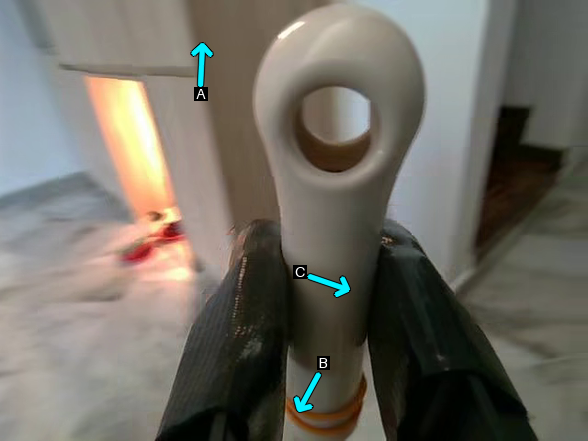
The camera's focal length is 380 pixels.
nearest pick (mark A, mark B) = Mark B
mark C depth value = 3.0 inches
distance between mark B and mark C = 1.6 inches
